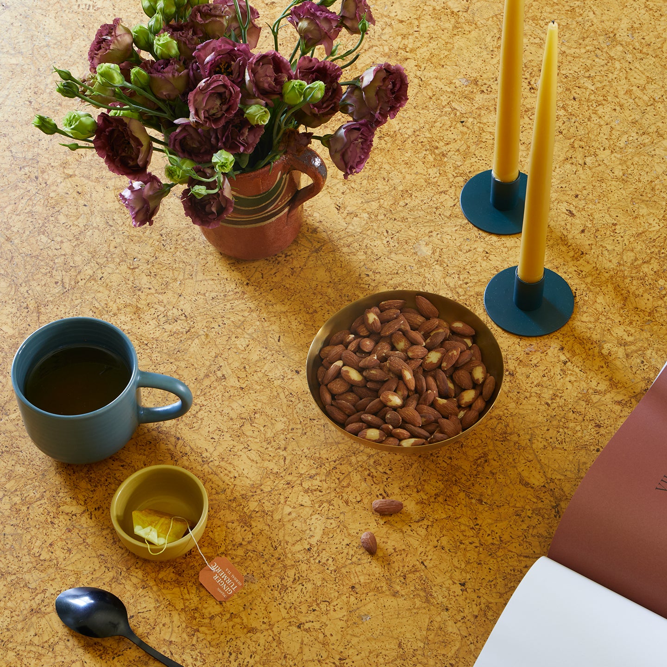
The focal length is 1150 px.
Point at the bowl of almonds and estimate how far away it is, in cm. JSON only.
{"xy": [405, 371], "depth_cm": 90.2}
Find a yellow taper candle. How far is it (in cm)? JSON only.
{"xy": [541, 166], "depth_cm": 85.8}
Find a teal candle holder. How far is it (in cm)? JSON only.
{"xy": [528, 303], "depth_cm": 96.9}
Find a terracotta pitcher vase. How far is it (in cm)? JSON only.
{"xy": [268, 207], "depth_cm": 95.3}
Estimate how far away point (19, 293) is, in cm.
100.5
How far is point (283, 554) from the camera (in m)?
0.871
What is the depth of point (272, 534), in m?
0.880
